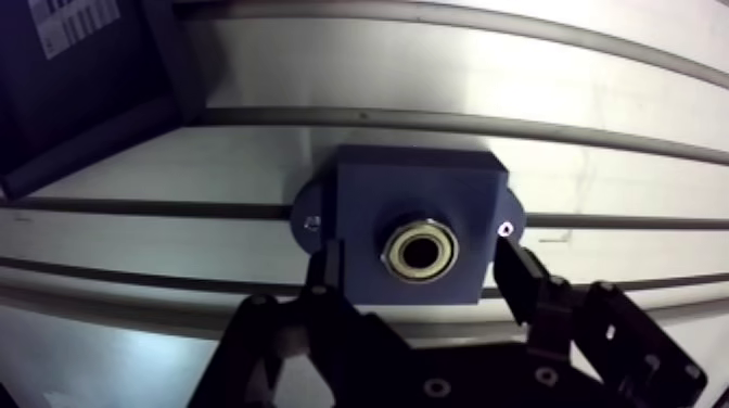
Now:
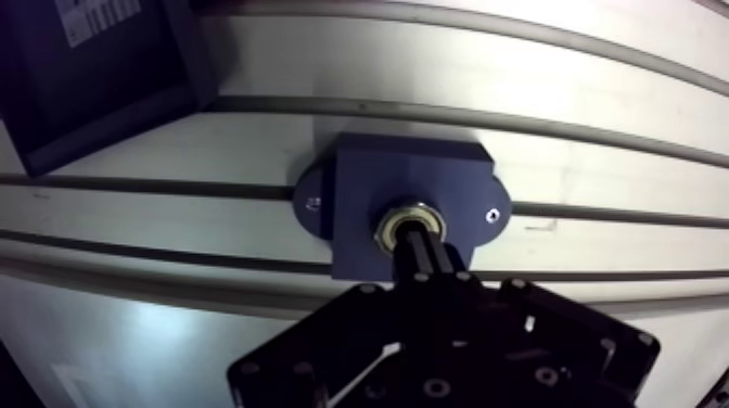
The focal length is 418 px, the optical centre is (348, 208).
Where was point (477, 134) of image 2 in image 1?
[488, 142]
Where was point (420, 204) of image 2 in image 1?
[429, 221]
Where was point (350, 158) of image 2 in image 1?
[353, 173]
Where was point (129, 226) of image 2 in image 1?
[116, 250]
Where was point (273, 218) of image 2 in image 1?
[270, 240]
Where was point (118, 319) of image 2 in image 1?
[109, 347]
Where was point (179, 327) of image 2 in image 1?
[174, 355]
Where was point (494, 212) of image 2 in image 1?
[507, 225]
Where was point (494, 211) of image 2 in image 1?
[507, 224]
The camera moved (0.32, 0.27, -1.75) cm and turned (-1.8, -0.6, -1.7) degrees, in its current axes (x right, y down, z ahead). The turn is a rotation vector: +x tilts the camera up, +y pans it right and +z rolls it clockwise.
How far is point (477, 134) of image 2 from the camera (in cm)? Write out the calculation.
Match in image 1: (488, 142)
Lens distortion: small
With the camera's turn undone = (488, 142) rotated by (1.8, 0.6, 1.7) degrees = (496, 133)
Shift in x = 496 - 477 = 19 px
Pixels from centre = 496 - 348 = 148 px
Depth = (focal length * move right - pixels from centre * move ahead) / shift = (418 * 0.32 - 148 * (-1.75)) / 19 = (133.76 - (-259)) / 19 = 392.76 / 19 = 20.7 cm
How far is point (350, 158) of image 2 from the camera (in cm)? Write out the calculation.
Match in image 1: (353, 173)
Lens distortion: small
With the camera's turn undone = (353, 173) rotated by (1.8, 0.6, 1.7) degrees = (359, 160)
Shift in x = 359 - 350 = 9 px, too small to triangulate
Depth: about 18.8 cm
